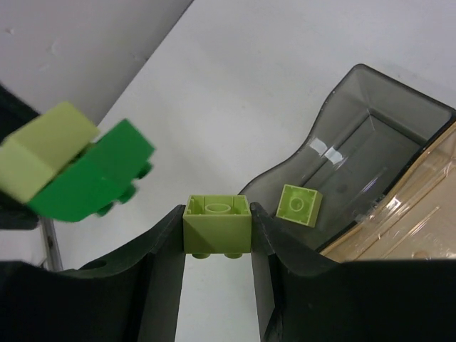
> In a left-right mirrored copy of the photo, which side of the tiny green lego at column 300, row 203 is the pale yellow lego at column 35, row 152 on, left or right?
Right.
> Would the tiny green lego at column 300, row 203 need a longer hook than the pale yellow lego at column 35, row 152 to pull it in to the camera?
Yes.
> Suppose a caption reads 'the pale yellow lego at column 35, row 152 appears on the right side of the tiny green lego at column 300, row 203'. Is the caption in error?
Yes.
